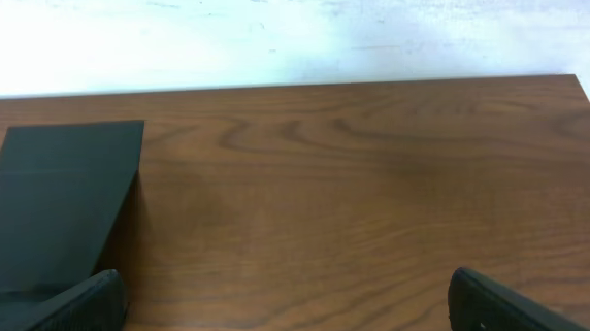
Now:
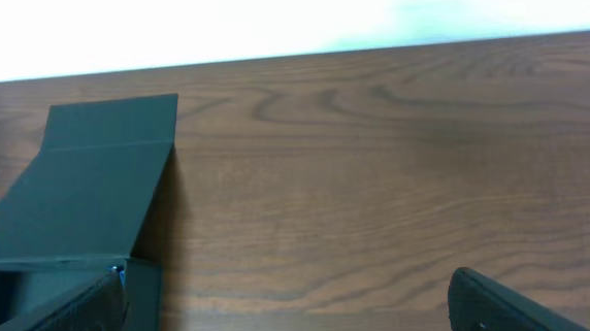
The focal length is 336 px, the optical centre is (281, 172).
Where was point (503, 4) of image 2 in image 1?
[448, 50]
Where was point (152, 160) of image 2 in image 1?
[115, 186]
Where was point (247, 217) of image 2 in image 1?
[210, 244]
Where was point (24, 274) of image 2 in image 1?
out of view
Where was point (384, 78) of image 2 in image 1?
[344, 112]
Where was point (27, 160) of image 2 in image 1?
out of view
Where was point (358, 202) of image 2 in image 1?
[319, 229]
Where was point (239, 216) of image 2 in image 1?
[203, 243]
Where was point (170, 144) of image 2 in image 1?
[135, 170]
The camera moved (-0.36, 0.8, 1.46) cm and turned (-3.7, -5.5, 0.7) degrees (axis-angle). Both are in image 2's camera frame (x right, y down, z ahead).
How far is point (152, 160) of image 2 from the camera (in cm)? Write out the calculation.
In image 1: (115, 186)
Lens distortion: small
Corrected for the turn = (115, 186) rotated by (3.7, 5.5, -0.7) degrees = (154, 166)
Parallax in y = 166 - 160 = 6 px, too small to triangulate
Depth by eye ~ 43.8 cm
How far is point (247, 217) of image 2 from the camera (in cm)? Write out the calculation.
In image 1: (210, 244)
Lens distortion: small
Corrected for the turn = (210, 244) rotated by (3.7, 5.5, -0.7) degrees = (244, 221)
Parallax in y = 221 - 217 = 4 px, too small to triangulate
Depth by eye ~ 41.5 cm
